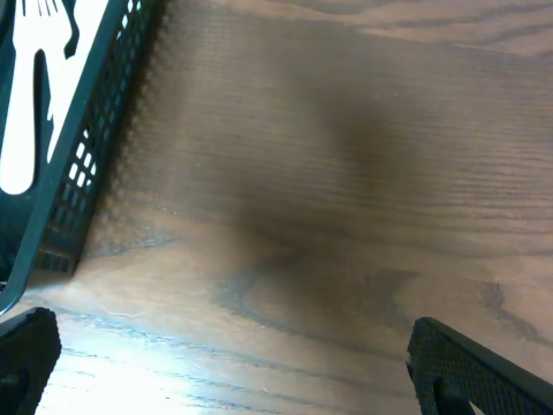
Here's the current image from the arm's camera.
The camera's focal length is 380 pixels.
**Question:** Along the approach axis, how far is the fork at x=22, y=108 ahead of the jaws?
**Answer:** Still 18.8 cm.

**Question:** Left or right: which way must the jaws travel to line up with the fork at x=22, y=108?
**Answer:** Left!

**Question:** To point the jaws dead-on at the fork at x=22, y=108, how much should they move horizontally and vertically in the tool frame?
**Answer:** You'd move 14.5 cm left and 2.6 cm up.

